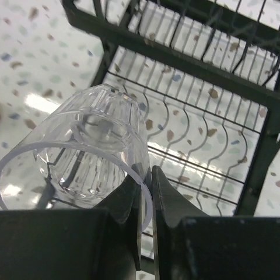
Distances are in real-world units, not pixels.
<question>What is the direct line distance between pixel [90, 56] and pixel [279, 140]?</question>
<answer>0.330 m</answer>
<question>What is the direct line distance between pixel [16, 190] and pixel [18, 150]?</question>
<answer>0.035 m</answer>
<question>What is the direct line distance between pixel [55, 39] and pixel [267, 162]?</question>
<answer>0.399 m</answer>
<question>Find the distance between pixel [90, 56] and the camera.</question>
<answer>0.403 m</answer>
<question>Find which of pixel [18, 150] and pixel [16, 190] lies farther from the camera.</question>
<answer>pixel [16, 190]</answer>
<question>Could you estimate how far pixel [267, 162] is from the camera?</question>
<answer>0.323 m</answer>
